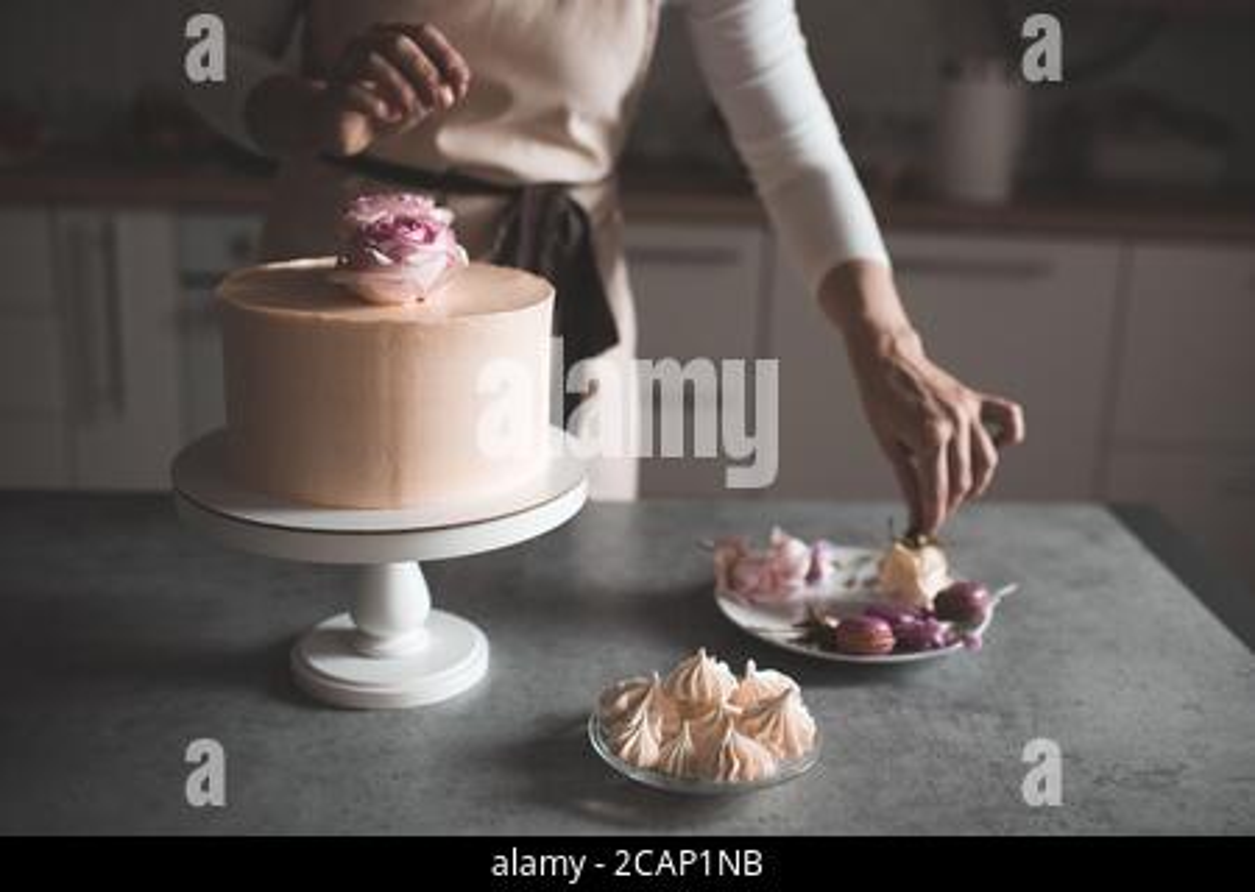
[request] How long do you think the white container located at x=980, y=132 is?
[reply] 18 cm
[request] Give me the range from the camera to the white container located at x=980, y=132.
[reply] 302 cm
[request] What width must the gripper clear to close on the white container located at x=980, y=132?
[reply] 11 cm
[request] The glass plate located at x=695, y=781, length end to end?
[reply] 13 cm
